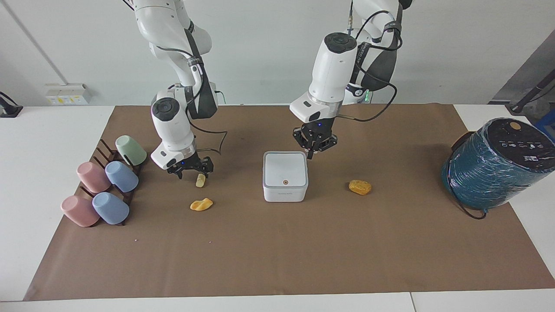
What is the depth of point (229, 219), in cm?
91.6
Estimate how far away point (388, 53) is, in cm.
60.1
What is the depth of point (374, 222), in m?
0.920
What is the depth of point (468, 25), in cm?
163.2
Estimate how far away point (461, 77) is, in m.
1.953
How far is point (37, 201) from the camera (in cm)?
93.6
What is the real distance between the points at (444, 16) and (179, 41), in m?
1.605
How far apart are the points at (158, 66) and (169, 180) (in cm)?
110.3
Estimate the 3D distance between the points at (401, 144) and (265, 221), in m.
0.651
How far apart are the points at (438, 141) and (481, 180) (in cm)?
31.9
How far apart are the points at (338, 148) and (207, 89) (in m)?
0.591
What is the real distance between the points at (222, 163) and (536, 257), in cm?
111.7
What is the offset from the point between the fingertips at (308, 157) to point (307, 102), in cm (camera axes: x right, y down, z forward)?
-2.3, -13.3, -17.3
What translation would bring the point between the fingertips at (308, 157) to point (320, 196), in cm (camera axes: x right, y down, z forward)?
6.1, 14.2, 16.6
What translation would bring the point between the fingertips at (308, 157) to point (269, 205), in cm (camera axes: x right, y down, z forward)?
-12.5, 17.0, 14.0
